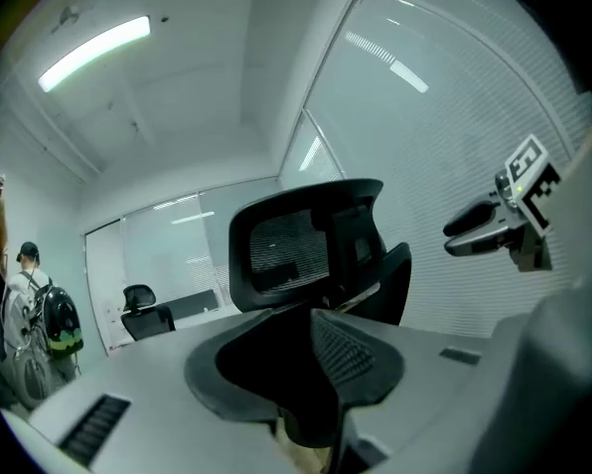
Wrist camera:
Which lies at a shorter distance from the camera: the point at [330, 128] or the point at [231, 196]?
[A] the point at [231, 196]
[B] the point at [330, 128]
B

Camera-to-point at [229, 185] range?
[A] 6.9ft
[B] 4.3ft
A

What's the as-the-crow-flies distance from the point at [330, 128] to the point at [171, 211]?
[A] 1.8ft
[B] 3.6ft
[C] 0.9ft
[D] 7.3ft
D

